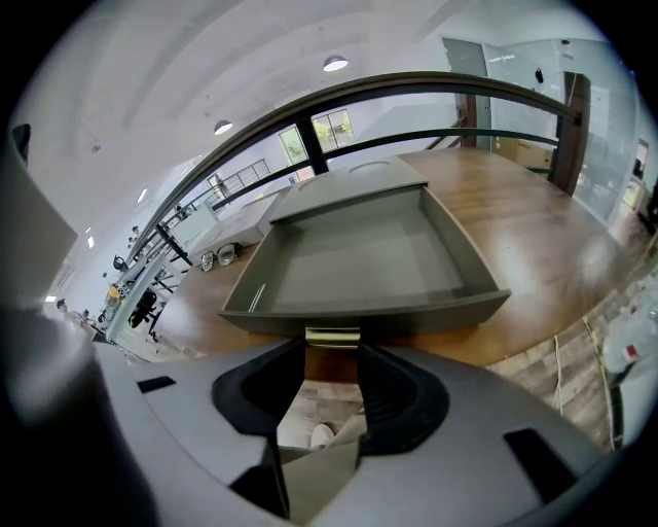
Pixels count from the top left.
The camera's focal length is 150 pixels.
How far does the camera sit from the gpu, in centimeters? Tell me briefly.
I'd need a view that shows the gpu, and this one doesn't.
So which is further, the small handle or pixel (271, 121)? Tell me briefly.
I'd go with pixel (271, 121).
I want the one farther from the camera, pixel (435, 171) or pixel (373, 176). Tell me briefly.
That would be pixel (435, 171).
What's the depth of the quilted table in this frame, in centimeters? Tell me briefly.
I can't tell, because I don't see any quilted table.
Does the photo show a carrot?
No.
